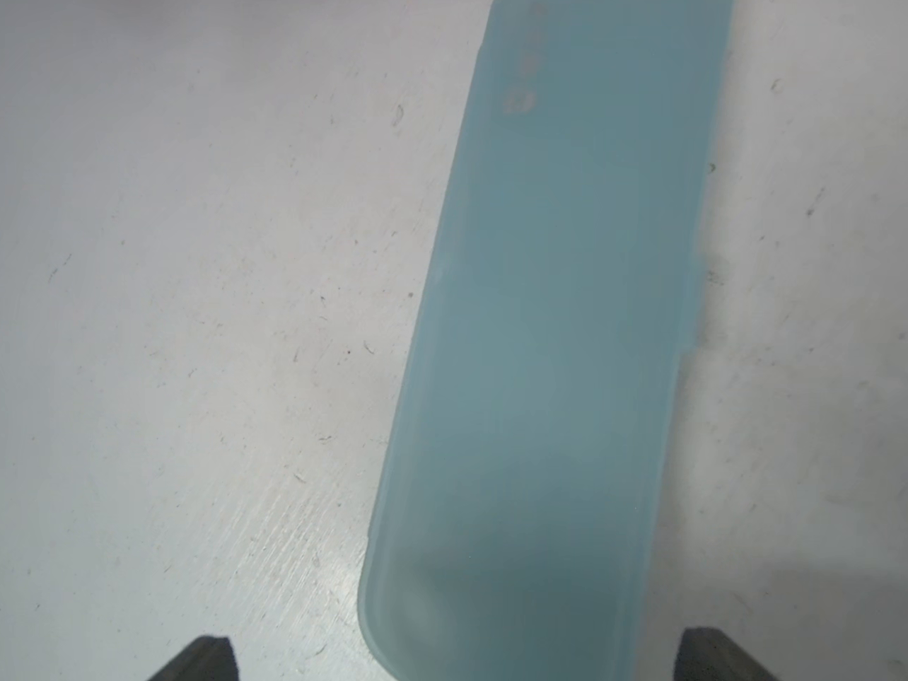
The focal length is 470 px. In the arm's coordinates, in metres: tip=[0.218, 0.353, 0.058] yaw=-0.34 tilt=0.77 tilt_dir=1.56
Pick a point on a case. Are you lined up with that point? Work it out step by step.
Case: pixel (556, 348)
Going straight down, the gripper lands at: (480, 609)
Gap right in the image: about 0.025 m
Gap up in the image: about 0.069 m
Image right, in the arm's axes = (cos(yaw), sin(yaw)) = (cos(-0.34), sin(-0.34)) = (0.943, -0.333)
Image up, in the arm's axes = (-sin(yaw), cos(yaw)) = (0.333, 0.943)
Move = gap right * image right + gap up * image up = 0.025 * (0.943, -0.333) + 0.069 * (0.333, 0.943) = (0.047, 0.057) m
Target = tip + move = (0.218, 0.353) + (0.047, 0.057) = (0.265, 0.410) m
Length of the move = sqrt(0.047^2 + 0.057^2) = 0.074 m
Lined up (within 0.02 m)? 0.074 >= 0.02, so no
